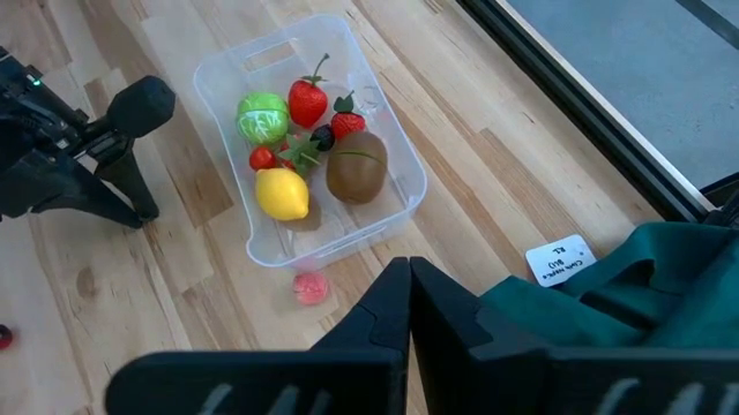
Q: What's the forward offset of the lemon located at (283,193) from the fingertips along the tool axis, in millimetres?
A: 212mm along the approach axis.
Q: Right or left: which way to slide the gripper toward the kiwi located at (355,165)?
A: Going by the photo, left.
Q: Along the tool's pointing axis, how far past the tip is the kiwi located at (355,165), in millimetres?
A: 213mm forward.
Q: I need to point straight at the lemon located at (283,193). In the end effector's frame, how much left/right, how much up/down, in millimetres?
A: It's 87mm left and 44mm down.
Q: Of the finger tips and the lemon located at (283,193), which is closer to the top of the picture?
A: The lemon located at (283,193) is nearer the top of the picture than the finger tips.
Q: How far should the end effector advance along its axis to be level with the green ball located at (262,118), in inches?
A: Approximately 10.4in.
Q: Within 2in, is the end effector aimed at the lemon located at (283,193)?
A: No.
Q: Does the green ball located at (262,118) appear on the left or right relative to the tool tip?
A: Left!
